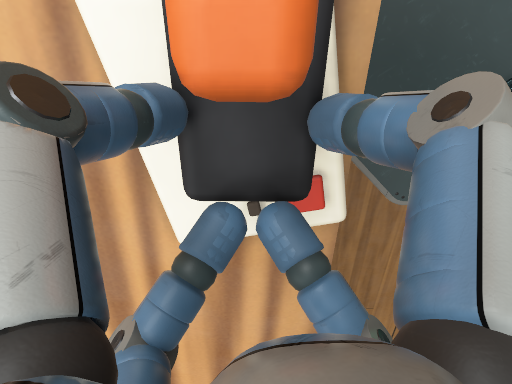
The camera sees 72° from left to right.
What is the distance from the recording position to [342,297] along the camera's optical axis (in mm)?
134

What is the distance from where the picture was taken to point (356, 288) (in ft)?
4.736

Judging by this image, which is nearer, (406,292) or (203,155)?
(406,292)

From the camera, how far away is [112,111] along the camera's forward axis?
0.092 m

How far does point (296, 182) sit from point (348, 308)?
58mm

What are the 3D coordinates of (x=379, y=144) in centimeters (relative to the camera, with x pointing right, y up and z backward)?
(3.4, 1.3, -9.6)

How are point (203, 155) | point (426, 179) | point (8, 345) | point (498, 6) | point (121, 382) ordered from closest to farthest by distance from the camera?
point (8, 345) → point (426, 179) → point (121, 382) → point (203, 155) → point (498, 6)

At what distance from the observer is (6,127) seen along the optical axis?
64 millimetres

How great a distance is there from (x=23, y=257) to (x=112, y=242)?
0.248 metres

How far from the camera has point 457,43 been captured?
0.673 m

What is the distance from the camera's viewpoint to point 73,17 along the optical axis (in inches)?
7.52

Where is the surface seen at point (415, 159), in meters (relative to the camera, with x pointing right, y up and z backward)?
(0.036, 0.007, -0.078)

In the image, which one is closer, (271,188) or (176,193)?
(271,188)

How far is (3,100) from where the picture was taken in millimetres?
66

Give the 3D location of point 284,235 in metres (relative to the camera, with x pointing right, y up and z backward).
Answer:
(0.012, -0.018, -0.142)

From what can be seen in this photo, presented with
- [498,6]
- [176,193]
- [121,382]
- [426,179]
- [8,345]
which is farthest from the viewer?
[498,6]

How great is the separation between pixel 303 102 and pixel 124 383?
0.117 meters

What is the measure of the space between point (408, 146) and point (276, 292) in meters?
0.256

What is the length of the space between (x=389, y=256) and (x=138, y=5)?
1342mm

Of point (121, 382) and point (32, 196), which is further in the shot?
point (121, 382)

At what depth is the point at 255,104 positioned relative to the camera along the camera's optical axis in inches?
5.48

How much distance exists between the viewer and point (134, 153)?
0.782ft

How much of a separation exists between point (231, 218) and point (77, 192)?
0.083 m
